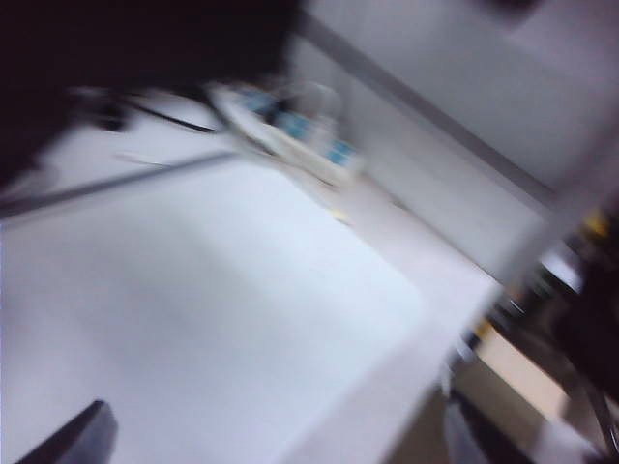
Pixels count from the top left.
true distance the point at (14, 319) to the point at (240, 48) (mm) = 361
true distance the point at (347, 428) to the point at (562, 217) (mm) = 426
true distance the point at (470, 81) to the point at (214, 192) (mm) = 401
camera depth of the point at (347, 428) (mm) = 393
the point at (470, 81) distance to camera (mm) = 636
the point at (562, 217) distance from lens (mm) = 609
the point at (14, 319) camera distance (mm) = 326
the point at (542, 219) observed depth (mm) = 634
